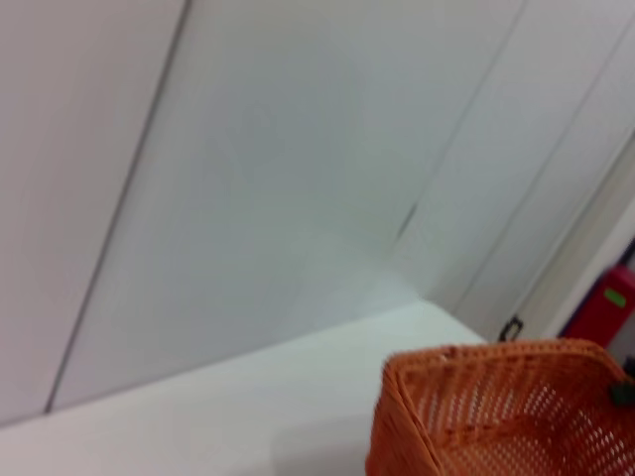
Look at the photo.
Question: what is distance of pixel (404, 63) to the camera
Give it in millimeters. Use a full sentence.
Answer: The camera sees pixel (404, 63) at a depth of 502 mm.

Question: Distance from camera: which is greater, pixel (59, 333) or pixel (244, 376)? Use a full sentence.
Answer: Of pixel (59, 333) and pixel (244, 376), the more distant from the viewpoint is pixel (244, 376).

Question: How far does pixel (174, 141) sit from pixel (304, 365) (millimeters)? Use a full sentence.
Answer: The 3D distance between pixel (304, 365) and pixel (174, 141) comes to 340 mm.

